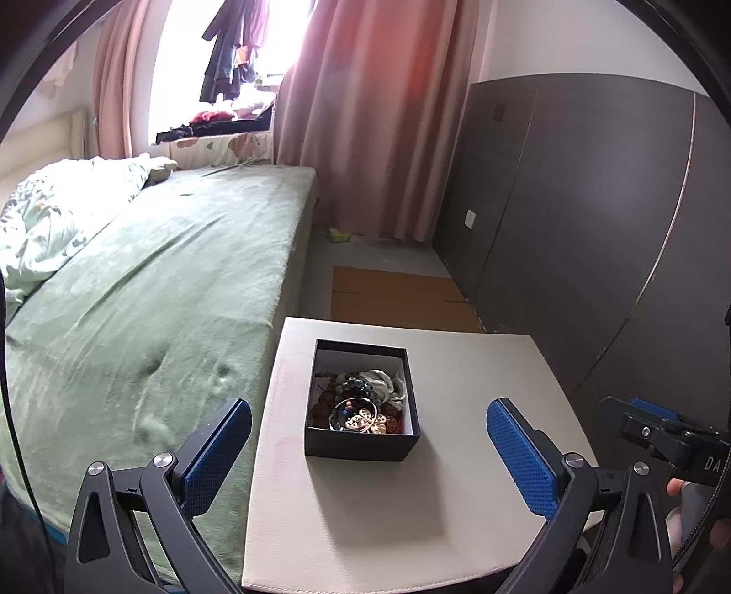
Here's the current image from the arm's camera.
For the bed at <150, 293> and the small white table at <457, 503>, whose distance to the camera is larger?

bed

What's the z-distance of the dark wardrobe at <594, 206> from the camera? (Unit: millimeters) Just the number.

583

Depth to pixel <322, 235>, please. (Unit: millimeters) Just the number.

1749

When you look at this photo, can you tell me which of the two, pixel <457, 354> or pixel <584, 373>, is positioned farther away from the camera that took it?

pixel <584, 373>

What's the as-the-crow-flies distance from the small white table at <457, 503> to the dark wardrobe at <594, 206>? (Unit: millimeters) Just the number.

856

